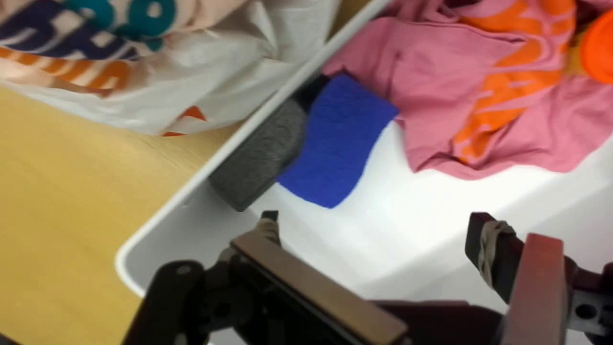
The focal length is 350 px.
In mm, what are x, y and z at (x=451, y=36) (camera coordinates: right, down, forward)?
(105, -101, 257)

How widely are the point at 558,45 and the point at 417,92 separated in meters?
0.100

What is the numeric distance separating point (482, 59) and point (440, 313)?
0.235 metres

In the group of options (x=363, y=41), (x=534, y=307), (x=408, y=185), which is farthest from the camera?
(x=408, y=185)

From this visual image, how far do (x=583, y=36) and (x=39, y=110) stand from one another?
51.2 centimetres

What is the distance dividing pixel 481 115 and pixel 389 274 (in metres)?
0.217

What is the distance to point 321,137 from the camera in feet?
1.051

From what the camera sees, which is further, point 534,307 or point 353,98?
point 353,98

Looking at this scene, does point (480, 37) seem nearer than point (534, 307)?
No

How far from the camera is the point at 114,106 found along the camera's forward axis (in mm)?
245

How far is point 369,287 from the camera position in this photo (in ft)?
1.426

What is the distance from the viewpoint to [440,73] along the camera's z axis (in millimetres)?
278

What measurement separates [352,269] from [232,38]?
0.980 ft

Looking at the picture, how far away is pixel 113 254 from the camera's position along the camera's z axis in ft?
1.557

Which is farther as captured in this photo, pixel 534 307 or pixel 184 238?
pixel 184 238

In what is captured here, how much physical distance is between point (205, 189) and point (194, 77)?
15.5 cm

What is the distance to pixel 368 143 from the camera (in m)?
0.317

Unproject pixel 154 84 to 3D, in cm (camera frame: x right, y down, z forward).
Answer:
(-10.2, -6.0, 23.4)

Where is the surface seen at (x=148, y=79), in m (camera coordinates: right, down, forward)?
(-0.107, -0.064, 0.235)

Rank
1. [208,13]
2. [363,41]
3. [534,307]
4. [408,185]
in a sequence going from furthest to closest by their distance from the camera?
[408,185], [363,41], [208,13], [534,307]

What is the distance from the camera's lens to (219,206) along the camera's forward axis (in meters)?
0.366

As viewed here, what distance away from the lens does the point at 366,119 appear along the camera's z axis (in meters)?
0.306

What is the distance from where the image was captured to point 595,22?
0.238m
